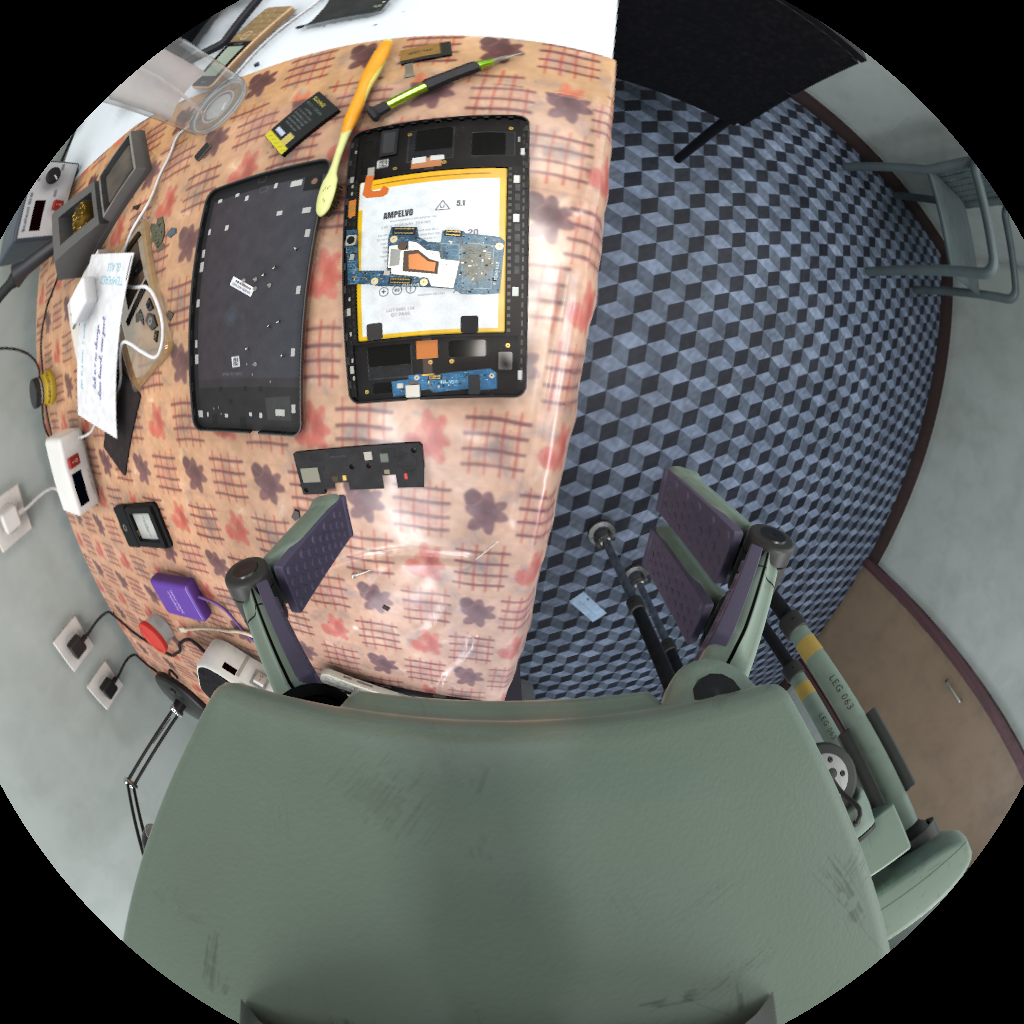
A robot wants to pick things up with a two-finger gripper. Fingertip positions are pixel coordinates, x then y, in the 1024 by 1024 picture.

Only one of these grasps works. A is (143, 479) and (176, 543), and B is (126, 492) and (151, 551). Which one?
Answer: B

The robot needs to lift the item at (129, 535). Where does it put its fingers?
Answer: [[129, 492], [160, 551]]

